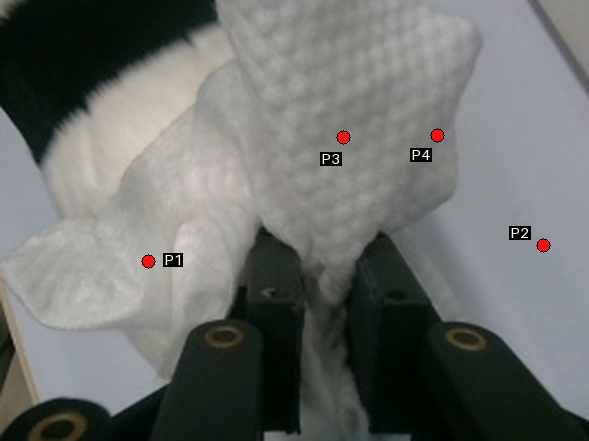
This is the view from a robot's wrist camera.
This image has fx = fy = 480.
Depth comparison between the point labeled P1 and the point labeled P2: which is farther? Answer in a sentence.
The point labeled P2 sits farther back.
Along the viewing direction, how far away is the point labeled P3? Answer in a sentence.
The point labeled P3 sits about 8.4 cm away.
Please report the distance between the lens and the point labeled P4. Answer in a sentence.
I'd say 9.3 cm.
